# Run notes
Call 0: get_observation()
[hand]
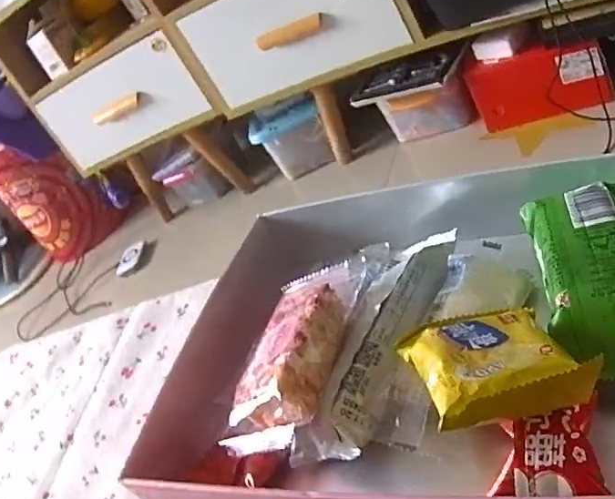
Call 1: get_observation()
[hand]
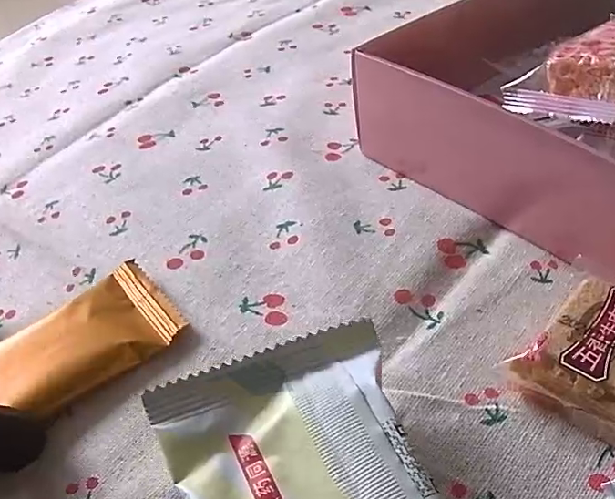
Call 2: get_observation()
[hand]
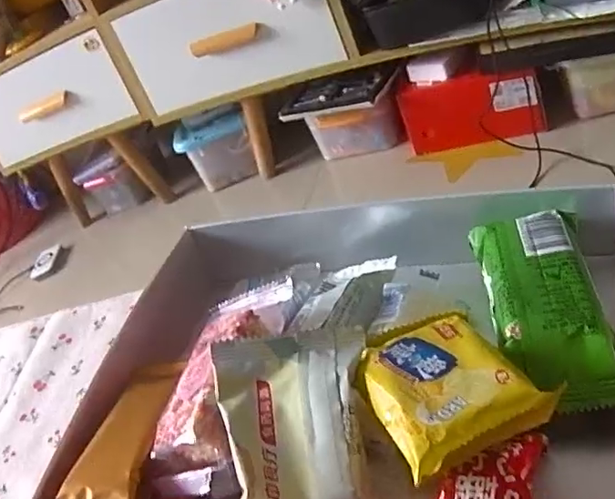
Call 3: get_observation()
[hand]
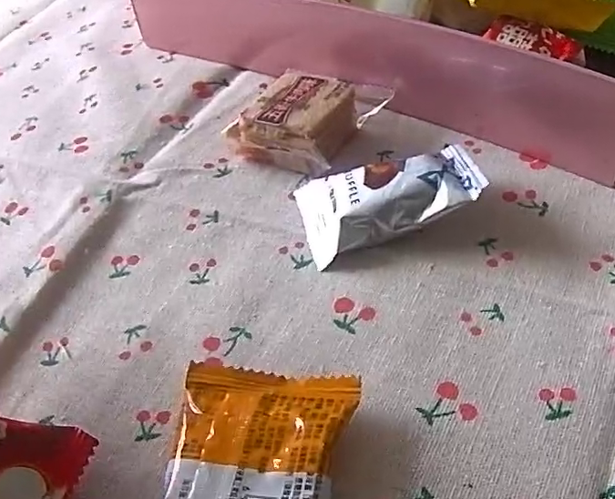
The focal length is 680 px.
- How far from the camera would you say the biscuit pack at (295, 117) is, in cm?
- Somewhere near 25.3 cm.
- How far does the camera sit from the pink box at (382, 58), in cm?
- Its depth is about 26.8 cm.
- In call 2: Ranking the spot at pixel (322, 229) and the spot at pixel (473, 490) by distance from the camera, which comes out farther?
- The spot at pixel (322, 229) is the more distant one.
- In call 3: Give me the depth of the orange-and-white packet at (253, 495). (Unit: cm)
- 15.6 cm, roughly.
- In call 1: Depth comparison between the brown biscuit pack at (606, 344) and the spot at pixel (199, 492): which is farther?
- The brown biscuit pack at (606, 344) sits farther back.
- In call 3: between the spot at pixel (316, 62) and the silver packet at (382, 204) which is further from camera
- The spot at pixel (316, 62) is further.
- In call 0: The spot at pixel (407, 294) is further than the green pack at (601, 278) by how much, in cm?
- Something like 7.3 cm.
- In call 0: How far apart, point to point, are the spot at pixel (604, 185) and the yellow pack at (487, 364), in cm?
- They're about 12.5 cm apart.
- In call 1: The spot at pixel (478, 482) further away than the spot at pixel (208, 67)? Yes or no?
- no
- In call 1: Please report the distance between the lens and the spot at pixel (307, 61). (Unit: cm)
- That's 34.2 cm.
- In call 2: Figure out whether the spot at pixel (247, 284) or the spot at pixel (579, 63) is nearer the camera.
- The spot at pixel (247, 284).
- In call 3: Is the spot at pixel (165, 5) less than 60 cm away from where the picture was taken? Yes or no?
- yes
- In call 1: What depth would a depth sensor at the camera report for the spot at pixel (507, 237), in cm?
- Roughly 22.8 cm from the viewpoint.
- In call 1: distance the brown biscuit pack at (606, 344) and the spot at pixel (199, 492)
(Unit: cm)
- It comes to 10.9 cm.
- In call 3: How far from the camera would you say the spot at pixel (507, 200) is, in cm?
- It's about 23.9 cm away.
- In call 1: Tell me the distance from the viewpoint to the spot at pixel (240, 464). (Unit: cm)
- The spot at pixel (240, 464) sits about 13.6 cm away.
